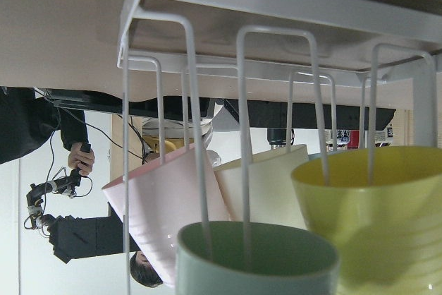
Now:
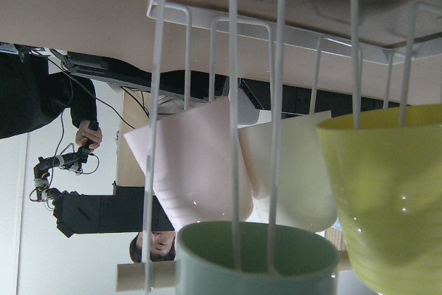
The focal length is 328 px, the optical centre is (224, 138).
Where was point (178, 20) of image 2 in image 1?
[148, 68]
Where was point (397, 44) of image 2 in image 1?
[368, 68]
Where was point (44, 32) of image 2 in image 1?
[20, 76]
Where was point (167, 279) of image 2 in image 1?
out of view
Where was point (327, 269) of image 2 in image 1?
on the gripper
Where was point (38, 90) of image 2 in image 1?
[25, 116]
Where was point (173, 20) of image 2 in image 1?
[142, 69]
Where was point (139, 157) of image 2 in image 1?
[118, 211]
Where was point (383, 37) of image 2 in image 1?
[354, 64]
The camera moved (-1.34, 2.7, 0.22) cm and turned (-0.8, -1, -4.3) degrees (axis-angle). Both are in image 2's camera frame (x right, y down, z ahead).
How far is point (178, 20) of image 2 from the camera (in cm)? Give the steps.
Match in image 1: (148, 68)
Lens distortion: small
With the camera's turn undone = (148, 68) rotated by (0.8, 1, 4.3) degrees = (159, 58)
Parallax in y = 58 - 20 = 38 px
Pixels from centre = 58 - 138 = -80 px
Depth = (focal length * move down - pixels from centre * move ahead) / parallax = (328 * 2.7 - (-80) * 0.22) / 38 = (885.6 - (-17.6)) / 38 = 903.2 / 38 = 23.8 cm
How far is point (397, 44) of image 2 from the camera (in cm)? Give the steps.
Match in image 1: (368, 68)
Lens distortion: small
With the camera's turn undone = (368, 68) rotated by (0.8, 1, 4.3) degrees = (380, 74)
Parallax in y = 74 - 44 = 30 px
Pixels from centre = 74 - 138 = -64 px
Depth = (focal length * move down - pixels from centre * move ahead) / parallax = (328 * 2.7 - (-64) * 0.22) / 30 = (885.6 - (-14.08)) / 30 = 899.68 / 30 = 30.0 cm
